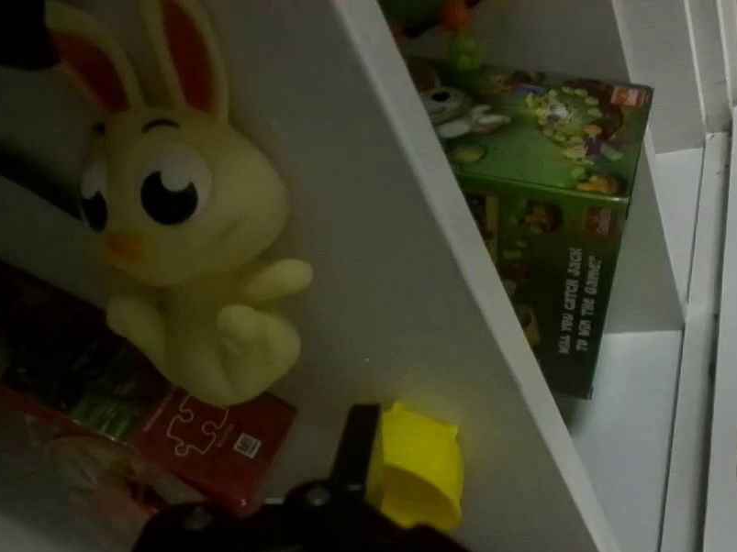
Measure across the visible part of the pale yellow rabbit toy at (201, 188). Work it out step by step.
Actual size ~ 5.4 cm
Edges: (82, 217), (277, 171)
Size in the image = sqrt((277 - 82)**2 + (217 - 171)**2) = 200 px
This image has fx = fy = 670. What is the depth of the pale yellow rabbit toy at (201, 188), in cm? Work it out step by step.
Distance = focal length * actual size / size in the image = 670 * 5.4 / 200 = 18.1 cm
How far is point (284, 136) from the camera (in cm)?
19.3
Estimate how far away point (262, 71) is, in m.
0.18
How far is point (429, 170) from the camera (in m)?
0.20
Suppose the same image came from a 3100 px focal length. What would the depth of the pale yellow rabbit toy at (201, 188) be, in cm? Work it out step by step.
Distance = focal length * actual size / size in the image = 3100 * 5.4 / 200 = 83.7 cm
